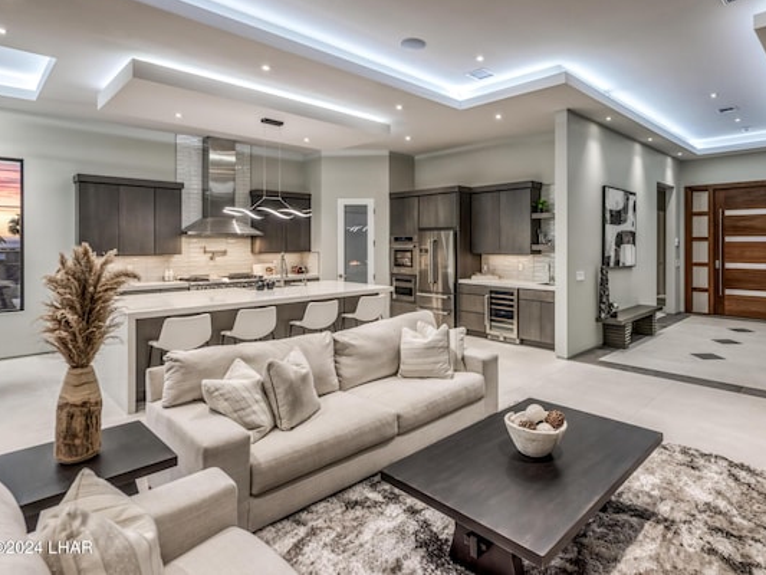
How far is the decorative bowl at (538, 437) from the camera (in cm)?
226.8
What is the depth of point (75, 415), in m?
1.927
